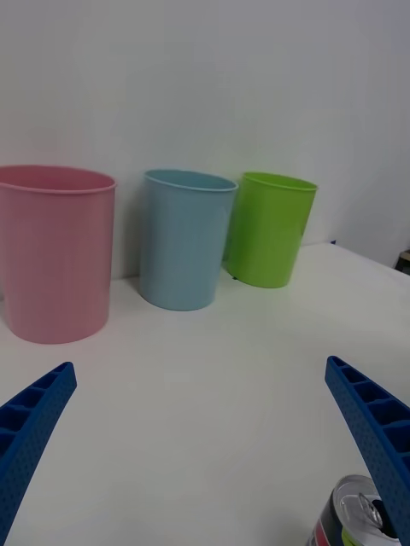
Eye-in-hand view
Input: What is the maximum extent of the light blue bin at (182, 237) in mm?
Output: approximately 267 millimeters
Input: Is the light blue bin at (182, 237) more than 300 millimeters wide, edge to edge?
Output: no
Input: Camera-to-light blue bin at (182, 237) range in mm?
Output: approximately 547 millimeters
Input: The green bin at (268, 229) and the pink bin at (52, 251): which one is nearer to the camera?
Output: the pink bin
